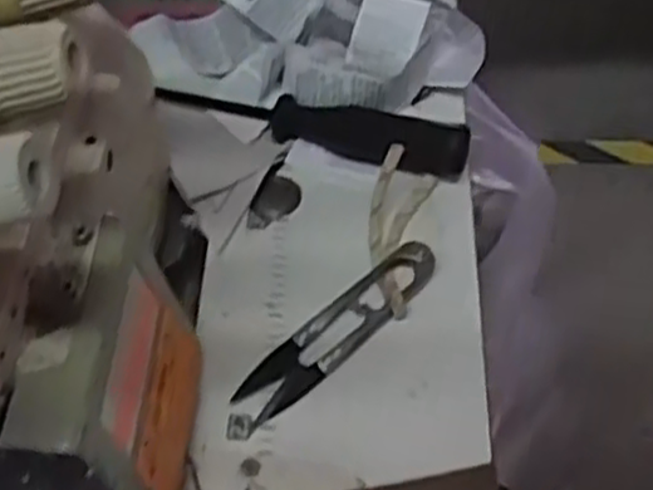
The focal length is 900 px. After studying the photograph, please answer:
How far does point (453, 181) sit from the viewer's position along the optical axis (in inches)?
15.97

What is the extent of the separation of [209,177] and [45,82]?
0.223m

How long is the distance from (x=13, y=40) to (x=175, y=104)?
236mm

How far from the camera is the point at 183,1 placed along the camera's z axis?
45.3 centimetres

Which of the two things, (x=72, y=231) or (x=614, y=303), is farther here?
(x=614, y=303)

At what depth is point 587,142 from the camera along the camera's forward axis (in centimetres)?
143.1

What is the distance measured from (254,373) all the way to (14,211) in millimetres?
194

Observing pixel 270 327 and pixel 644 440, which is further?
pixel 644 440

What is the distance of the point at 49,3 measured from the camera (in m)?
0.213

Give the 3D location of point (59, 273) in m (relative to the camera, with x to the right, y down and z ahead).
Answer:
(-0.078, 0.008, 0.260)

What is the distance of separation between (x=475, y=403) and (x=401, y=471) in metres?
0.041

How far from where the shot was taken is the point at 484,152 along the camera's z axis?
499mm

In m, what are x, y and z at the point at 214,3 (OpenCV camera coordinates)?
(-0.055, -0.119, 0.441)

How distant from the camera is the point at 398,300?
362 millimetres

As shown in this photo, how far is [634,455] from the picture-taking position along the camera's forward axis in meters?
1.116

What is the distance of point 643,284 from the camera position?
1.231m

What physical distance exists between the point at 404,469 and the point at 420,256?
0.295 ft

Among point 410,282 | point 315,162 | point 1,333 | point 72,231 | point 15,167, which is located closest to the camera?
point 15,167

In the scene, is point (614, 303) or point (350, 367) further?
point (614, 303)

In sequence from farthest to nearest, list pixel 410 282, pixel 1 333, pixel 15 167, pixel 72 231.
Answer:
pixel 410 282, pixel 72 231, pixel 1 333, pixel 15 167

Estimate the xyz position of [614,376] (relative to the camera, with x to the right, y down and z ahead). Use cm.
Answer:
(35.7, 16.3, 113.4)

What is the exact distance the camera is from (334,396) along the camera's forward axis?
1.120 ft

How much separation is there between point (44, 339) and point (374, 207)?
174mm
